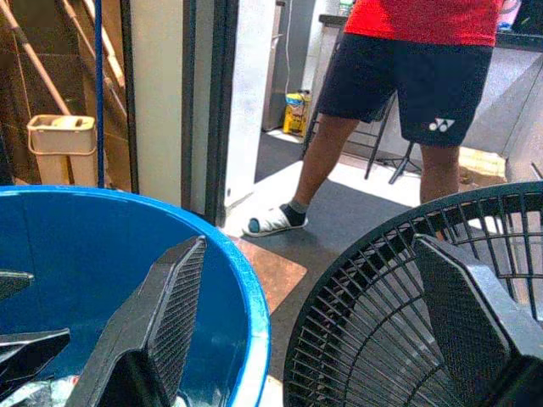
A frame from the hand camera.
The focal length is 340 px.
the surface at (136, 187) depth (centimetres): 123.1
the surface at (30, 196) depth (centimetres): 29.4
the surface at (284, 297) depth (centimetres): 97.0
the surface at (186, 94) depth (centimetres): 95.5
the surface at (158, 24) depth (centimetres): 95.9
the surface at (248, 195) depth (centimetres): 136.1
